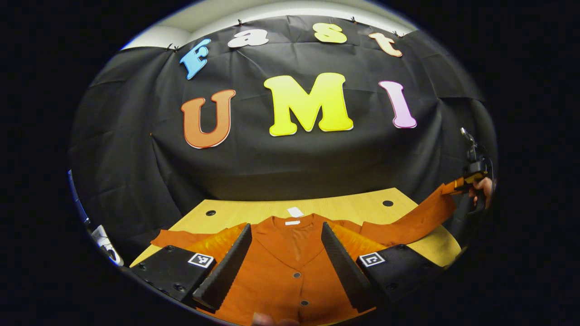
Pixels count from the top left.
How far does the camera sit from point 402,195 (inches)?
Answer: 21.6
Of point 222,181 and point 360,89, which sits deeper in the scene?
Answer: point 222,181
How far is point 258,72 from me, looking through this camera (inches)?
Answer: 19.7
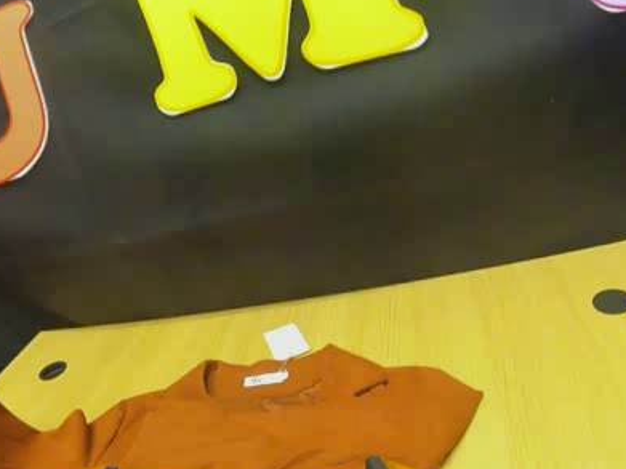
How far does the camera sit from point 290,141 (inches)?
Answer: 26.2
How far is point 287,332 from me, looking through this camera (inches)?
Answer: 28.4
